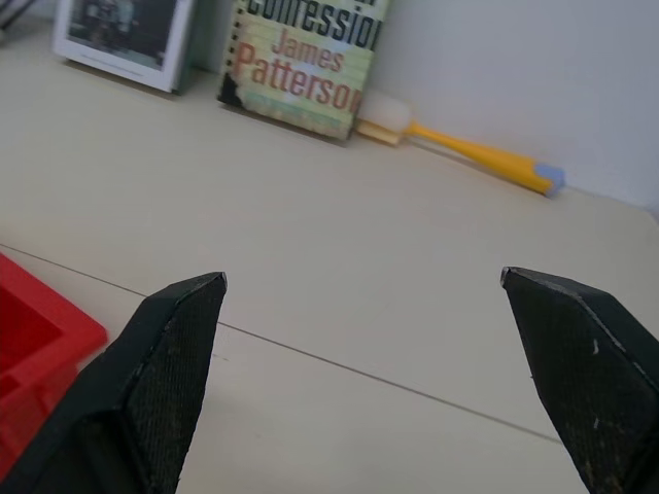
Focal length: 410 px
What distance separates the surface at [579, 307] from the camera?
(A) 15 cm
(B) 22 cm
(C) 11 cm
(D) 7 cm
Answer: D
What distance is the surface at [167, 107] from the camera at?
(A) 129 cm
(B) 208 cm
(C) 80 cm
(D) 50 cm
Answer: D
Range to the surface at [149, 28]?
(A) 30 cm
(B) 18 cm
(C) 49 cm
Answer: C
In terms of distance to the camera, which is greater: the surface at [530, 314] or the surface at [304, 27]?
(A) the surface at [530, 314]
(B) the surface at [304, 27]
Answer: B
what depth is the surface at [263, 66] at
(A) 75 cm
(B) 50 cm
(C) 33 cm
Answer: B
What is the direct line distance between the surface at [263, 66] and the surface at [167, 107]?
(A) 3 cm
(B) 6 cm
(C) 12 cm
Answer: C
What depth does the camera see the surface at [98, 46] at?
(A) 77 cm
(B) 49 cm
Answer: B
